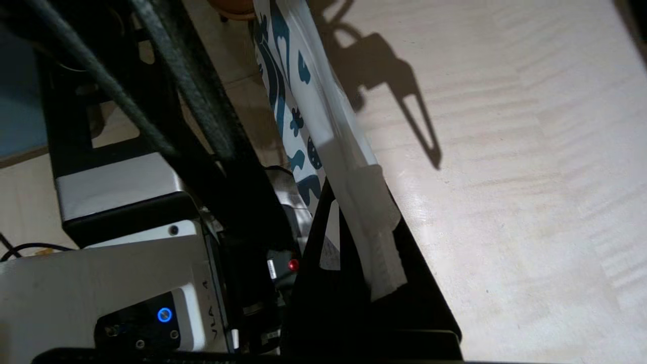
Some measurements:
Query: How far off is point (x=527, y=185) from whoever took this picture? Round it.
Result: 21 centimetres
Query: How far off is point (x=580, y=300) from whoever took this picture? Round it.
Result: 20 centimetres
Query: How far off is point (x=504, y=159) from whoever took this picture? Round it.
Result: 21 centimetres
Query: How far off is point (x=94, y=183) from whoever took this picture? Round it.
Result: 37 centimetres
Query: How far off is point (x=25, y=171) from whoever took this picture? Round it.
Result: 111 centimetres
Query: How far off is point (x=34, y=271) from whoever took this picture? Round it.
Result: 15 centimetres
